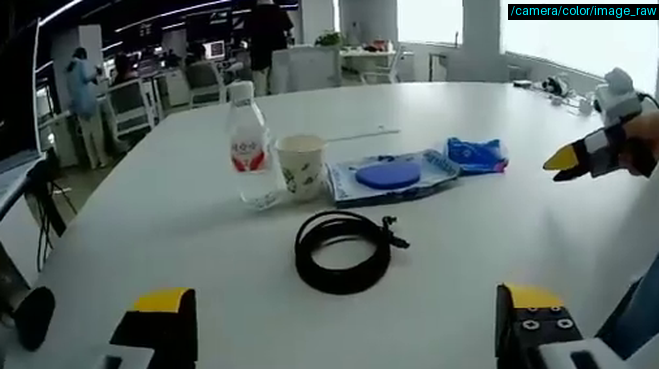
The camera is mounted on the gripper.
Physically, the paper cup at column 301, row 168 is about 10.0 centimeters in length.
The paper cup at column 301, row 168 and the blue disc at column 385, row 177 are 13.7 centimeters apart.
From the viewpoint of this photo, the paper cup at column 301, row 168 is 36.7 centimeters away.
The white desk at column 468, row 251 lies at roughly 28.8 centimeters from the camera.
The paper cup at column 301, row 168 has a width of 5.7 centimeters.
